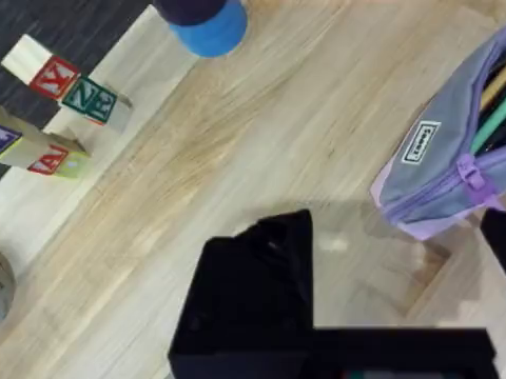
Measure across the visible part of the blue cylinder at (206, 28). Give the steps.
Real span ≈ 7.4 cm
Endpoints: (172, 28), (246, 28)
Apparent span = 246 − 172 = 74 px
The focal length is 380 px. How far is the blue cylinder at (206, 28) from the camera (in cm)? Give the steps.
Depth = focal length × real span ÷ apparent span = 380 × 7.4 ÷ 74 = 38.0 cm
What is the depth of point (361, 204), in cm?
36.4
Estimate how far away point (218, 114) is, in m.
0.391
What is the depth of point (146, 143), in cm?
39.4
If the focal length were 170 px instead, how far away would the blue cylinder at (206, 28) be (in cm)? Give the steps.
Depth = focal length × real span ÷ apparent span = 170 × 7.4 ÷ 74 = 17.0 cm
